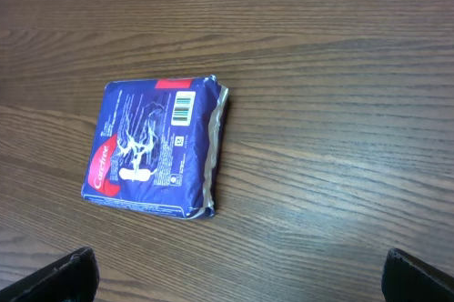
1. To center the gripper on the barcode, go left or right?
left
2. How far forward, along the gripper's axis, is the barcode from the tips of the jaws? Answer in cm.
about 19.3 cm
